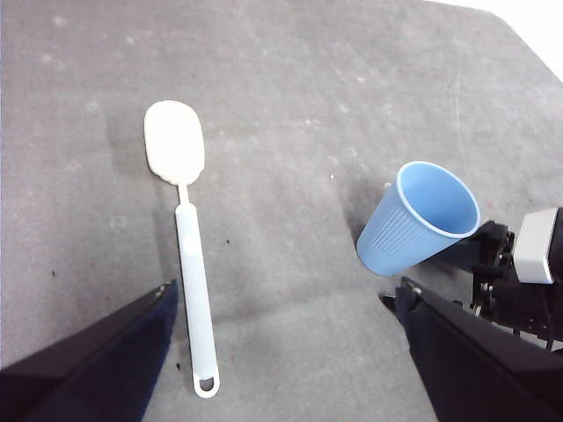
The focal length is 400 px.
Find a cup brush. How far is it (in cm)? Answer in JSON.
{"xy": [189, 255], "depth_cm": 34.8}
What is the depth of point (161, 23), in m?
0.537
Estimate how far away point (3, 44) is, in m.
0.428
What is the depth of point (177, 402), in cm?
29.5
